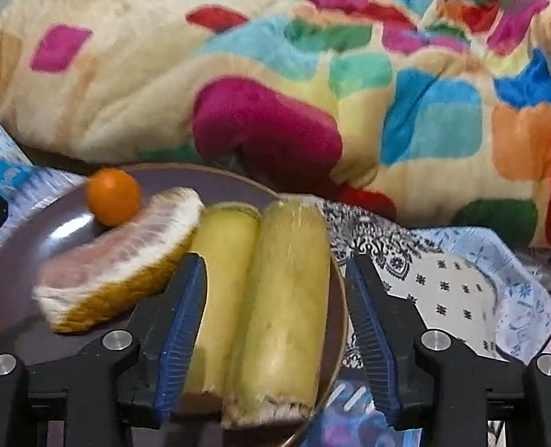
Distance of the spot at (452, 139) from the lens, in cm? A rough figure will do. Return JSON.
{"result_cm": 40}

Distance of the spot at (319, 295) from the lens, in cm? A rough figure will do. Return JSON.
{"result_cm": 17}

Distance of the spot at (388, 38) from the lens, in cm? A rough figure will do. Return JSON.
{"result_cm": 51}

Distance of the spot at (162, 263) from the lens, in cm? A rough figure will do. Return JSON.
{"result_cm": 19}

